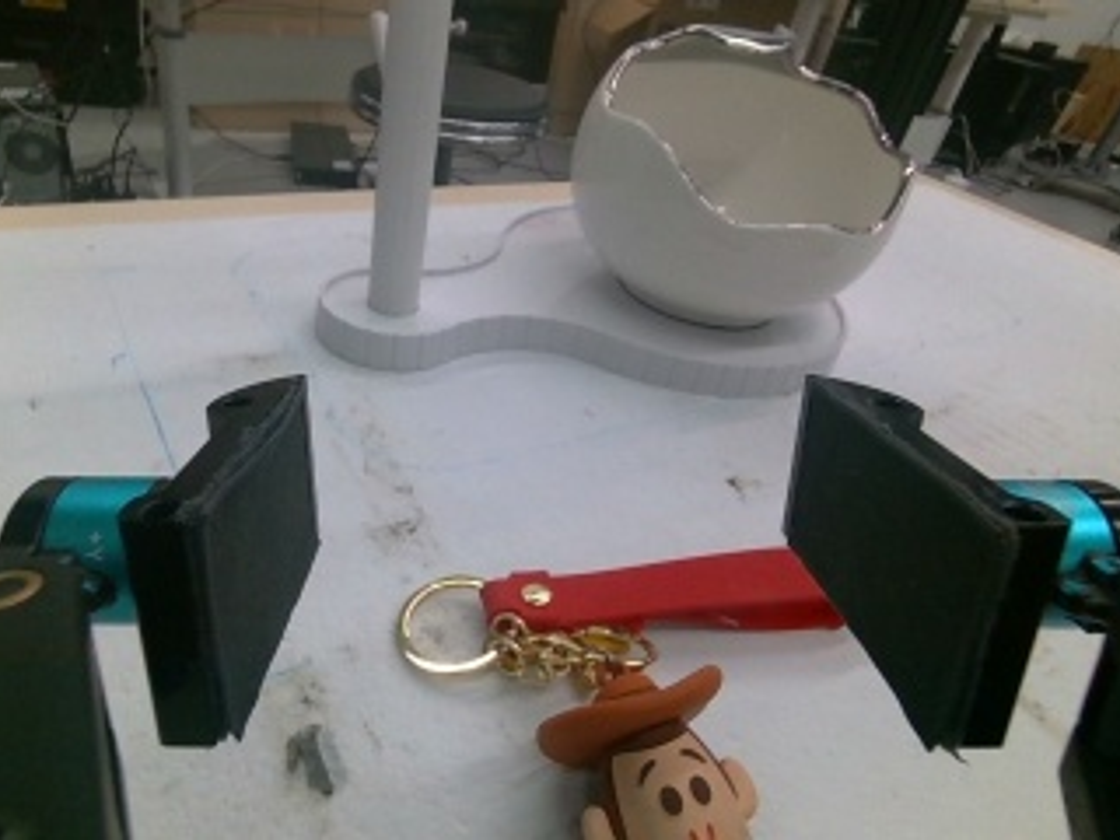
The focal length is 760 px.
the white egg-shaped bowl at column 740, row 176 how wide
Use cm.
12.6
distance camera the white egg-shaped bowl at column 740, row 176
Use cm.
36.8
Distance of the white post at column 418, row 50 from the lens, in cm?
24.5
